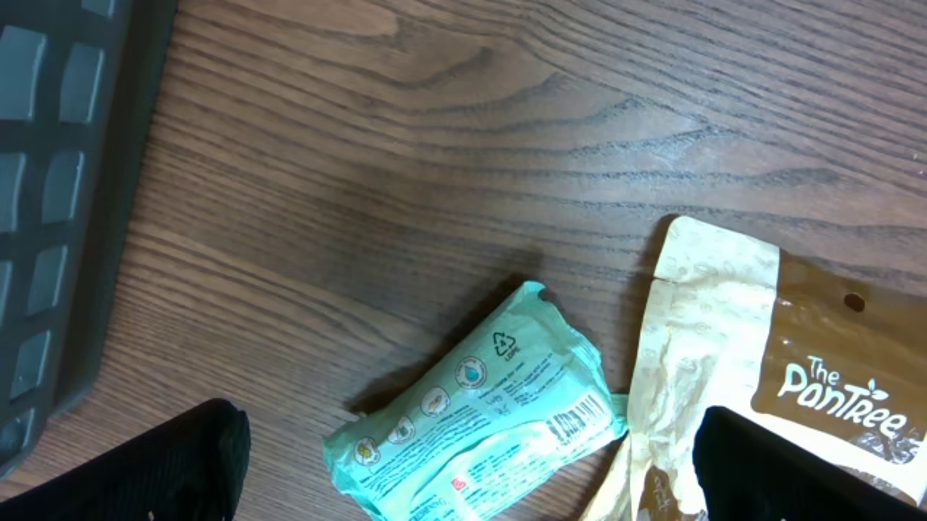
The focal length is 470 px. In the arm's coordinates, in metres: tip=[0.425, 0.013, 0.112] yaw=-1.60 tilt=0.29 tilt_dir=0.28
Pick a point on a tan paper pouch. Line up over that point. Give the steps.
Tan paper pouch: at (784, 342)
Spot straight below the gripper: (486, 290)
Gap right in the image ≈ 0.111 m
Gap up in the image ≈ -0.008 m
Image right, in the arm's axes = (cos(yaw), sin(yaw)) = (cos(-1.60), sin(-1.60)) = (-0.029, -1.000)
Image up, in the arm's axes = (-sin(yaw), cos(yaw)) = (1.000, -0.029)
Move = gap right * image right + gap up * image up = 0.111 * (-0.029, -1.000) + (-0.008) * (1.000, -0.029) = (-0.011, -0.111) m
New position = tip + move = (0.425, 0.013) + (-0.011, -0.111) = (0.414, -0.098) m
Length of the move = sqrt((-0.011)^2 + (-0.111)^2) = 0.112 m
Already lined up (within 0.02 m)? 0.112 >= 0.02, so no
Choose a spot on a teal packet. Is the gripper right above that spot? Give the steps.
Teal packet: at (510, 410)
Spot straight below the gripper: (486, 290)
Gap right in the image ≈ 0.012 m
Gap up in the image ≈ -0.044 m
Image right, in the arm's axes = (cos(yaw), sin(yaw)) = (cos(-1.60), sin(-1.60)) = (-0.029, -1.000)
Image up, in the arm's axes = (-sin(yaw), cos(yaw)) = (1.000, -0.029)
Move = gap right * image right + gap up * image up = 0.012 * (-0.029, -1.000) + (-0.044) * (1.000, -0.029) = (-0.044, -0.011) m
New position = tip + move = (0.425, 0.013) + (-0.044, -0.011) = (0.381, 0.002) m
Length of the move = sqrt((-0.044)^2 + (-0.011)^2) = 0.045 m
Lined up (within 0.02 m)? 0.045 >= 0.02, so no
